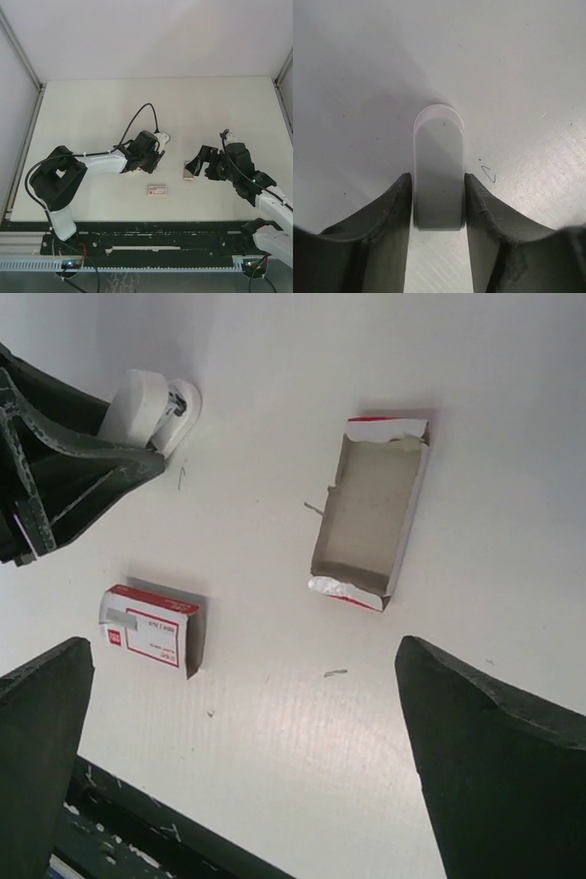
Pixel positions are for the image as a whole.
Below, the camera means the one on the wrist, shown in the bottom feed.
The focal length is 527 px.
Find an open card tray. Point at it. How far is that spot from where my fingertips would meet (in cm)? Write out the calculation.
Where the fingertips would meet: at (243, 647), depth ≈ 14.9 cm
Open card tray: at (369, 519), depth ≈ 23.5 cm
Ahead = object depth - fingertip depth = 23.5 - 14.9 = 8.6 cm
Right of the fingertips ≈ 5.5 cm
Down from the fingertips ≈ -4.7 cm
Total distance = √(ahead² + right² + down²) = √(8.6² + 5.5² + (-4.7)²) = 11.2 cm
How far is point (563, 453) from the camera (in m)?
0.191
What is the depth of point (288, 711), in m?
0.267
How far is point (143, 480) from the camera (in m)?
0.289
